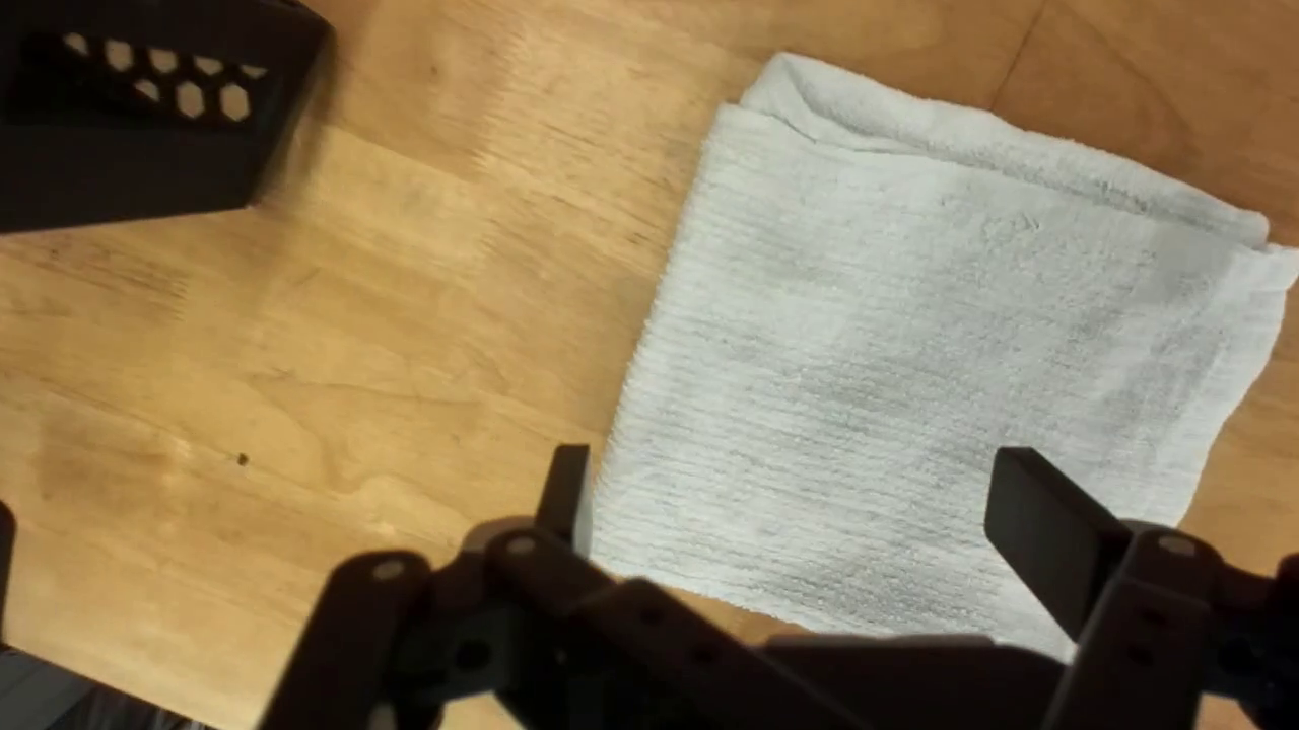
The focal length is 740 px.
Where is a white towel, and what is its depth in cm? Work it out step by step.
Location: (954, 290)
Endpoints: (658, 294), (1198, 475)
Apparent size = √((1198 - 658)² + (475 - 294)²) = 570 px
True size ≈ 21.7 cm
Depth = focal length × true size / apparent size = 740 × 21.7 / 570 = 28.2 cm
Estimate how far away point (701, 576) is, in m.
0.317
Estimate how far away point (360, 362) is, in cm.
31.0
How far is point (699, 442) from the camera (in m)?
0.303
